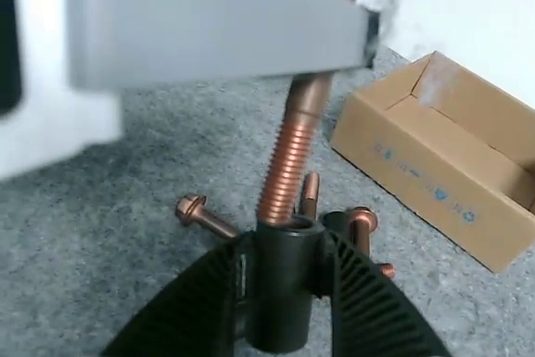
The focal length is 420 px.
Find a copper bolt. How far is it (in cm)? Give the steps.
Location: (190, 210)
Opposite edges: (177, 204), (229, 223)
Size in pixels = sqrt((229 - 177)^2 + (223 - 204)^2) = 55 px
True size: about 3.1 cm
Depth = focal length * true size / size in pixels = 420 * 3.1 / 55 = 23.7 cm
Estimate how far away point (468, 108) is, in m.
0.390
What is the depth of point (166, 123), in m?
0.292
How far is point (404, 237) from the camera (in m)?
0.280
